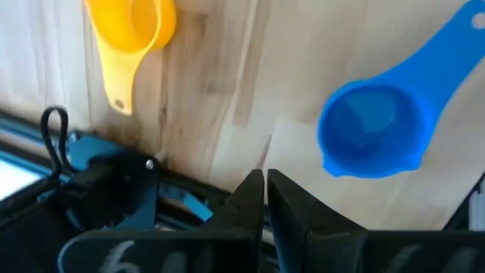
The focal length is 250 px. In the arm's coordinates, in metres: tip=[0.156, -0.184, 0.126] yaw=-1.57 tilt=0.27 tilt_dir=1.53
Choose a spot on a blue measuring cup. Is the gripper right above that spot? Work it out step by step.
Blue measuring cup: at (381, 113)
Where the gripper would land: (294, 111)
Error right in the image ~ 0.074 m
Error up in the image ~ 0.005 m
Image right, in the arm's axes = (cos(yaw), sin(yaw)) = (cos(-1.57), sin(-1.57)) = (0.001, -1.000)
Image up, in the arm's axes = (-sin(yaw), cos(yaw)) = (1.000, 0.001)
Move = error right * image right + error up * image up = 0.074 * (0.001, -1.000) + 0.005 * (1.000, 0.001) = (0.005, -0.074) m
Goal = tip + move = (0.156, -0.184) + (0.005, -0.074) = (0.161, -0.258) m
Length of the move = sqrt(0.005**2 + (-0.074)**2) = 0.074 m
Lined up (within 0.02 m)? 0.074 >= 0.02, so no
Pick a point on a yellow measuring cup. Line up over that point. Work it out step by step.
Yellow measuring cup: at (133, 23)
Where the gripper would land: (294, 111)
Error right in the image ~ -0.163 m
Error up in the image ~ 0.084 m
Image right, in the arm's axes = (cos(yaw), sin(yaw)) = (cos(-1.57), sin(-1.57)) = (0.001, -1.000)
Image up, in the arm's axes = (-sin(yaw), cos(yaw)) = (1.000, 0.001)
Move = error right * image right + error up * image up = -0.163 * (0.001, -1.000) + 0.084 * (1.000, 0.001) = (0.084, 0.163) m
Goal = tip + move = (0.156, -0.184) + (0.084, 0.163) = (0.240, -0.021) m
Length of the move = sqrt(0.084**2 + 0.163**2) = 0.183 m
Lined up before the move (within 0.02 m)? 0.183 >= 0.02, so no
